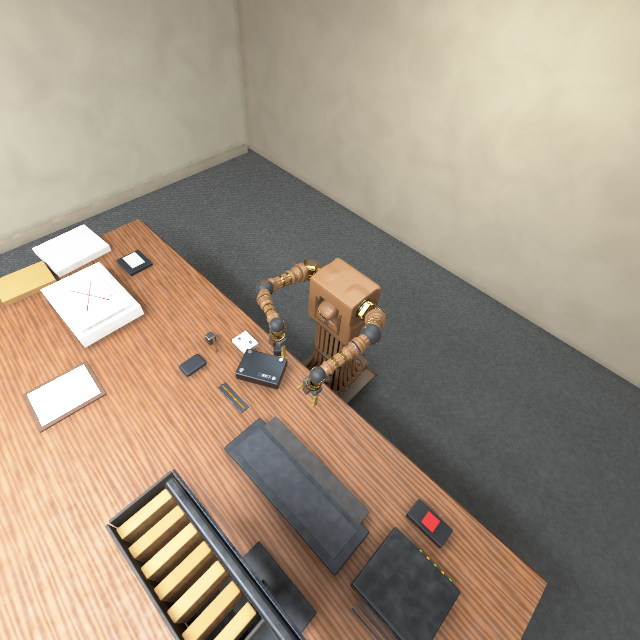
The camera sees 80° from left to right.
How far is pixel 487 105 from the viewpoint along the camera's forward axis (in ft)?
9.030

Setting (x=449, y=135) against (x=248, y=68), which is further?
(x=248, y=68)

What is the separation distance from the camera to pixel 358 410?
281.9cm

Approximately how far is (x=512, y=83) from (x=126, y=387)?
10.074 feet

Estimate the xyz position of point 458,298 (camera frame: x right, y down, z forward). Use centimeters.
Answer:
(130.1, -20.2, 358.9)

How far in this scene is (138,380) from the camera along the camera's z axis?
6.647 ft

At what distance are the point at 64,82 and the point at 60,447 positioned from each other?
10.255ft

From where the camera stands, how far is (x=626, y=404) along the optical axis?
2.989m

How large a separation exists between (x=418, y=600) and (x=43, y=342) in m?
2.241

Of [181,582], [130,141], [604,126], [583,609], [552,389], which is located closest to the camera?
[181,582]

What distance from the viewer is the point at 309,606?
145.5 cm

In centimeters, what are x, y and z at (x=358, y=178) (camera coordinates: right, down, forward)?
(40.3, -148.0, 399.7)

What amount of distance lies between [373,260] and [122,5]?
3.069 metres

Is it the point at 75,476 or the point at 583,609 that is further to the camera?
the point at 583,609

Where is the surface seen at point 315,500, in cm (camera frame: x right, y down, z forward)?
(-2.0, 79.1, 167.4)

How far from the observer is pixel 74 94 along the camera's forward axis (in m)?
3.331

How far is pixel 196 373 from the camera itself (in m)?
2.073

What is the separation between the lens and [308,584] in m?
1.518

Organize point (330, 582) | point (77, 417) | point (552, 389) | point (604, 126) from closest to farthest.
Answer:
point (330, 582), point (77, 417), point (604, 126), point (552, 389)

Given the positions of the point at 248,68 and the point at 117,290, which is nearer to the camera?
the point at 117,290

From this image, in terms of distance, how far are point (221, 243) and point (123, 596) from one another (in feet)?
9.946

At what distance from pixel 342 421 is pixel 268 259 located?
2213mm

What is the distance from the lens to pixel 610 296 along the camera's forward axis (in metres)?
2.866
